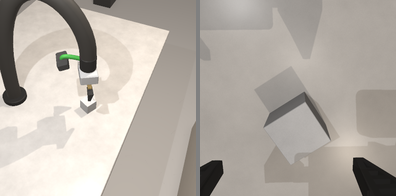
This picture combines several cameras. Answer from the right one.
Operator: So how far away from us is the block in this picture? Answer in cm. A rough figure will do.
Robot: 20
